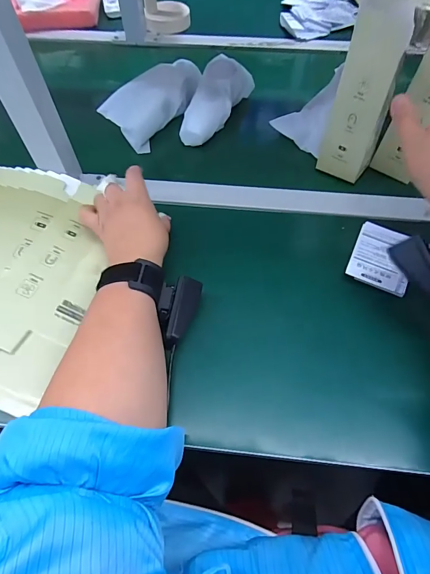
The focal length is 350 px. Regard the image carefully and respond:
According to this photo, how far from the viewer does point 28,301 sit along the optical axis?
364mm

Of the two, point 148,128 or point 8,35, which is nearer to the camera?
point 8,35

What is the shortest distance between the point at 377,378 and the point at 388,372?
0.014 meters

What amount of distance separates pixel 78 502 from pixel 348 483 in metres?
0.892

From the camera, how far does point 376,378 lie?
0.357m

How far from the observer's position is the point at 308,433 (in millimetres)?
329

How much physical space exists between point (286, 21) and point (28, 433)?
2.854 ft

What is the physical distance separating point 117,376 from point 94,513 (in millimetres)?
92

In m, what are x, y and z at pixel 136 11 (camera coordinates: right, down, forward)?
(-0.153, -0.540, 0.679)

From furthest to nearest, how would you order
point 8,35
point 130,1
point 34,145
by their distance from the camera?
1. point 130,1
2. point 34,145
3. point 8,35

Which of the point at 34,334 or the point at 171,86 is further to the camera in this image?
the point at 171,86

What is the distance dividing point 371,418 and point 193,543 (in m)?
0.224

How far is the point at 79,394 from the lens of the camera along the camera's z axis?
263 millimetres

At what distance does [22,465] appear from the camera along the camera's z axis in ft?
0.760

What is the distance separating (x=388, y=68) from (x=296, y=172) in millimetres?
179

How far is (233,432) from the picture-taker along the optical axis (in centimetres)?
33.0

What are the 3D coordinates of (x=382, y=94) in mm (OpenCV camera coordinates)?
(189, -218, 393)

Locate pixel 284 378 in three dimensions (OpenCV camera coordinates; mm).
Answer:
(74, 97, 365)

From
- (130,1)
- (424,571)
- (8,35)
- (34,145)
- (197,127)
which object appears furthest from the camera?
(130,1)

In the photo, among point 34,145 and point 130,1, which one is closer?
point 34,145

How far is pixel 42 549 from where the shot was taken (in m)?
0.190

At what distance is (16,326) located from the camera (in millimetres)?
349

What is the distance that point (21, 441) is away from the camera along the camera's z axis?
0.781 ft
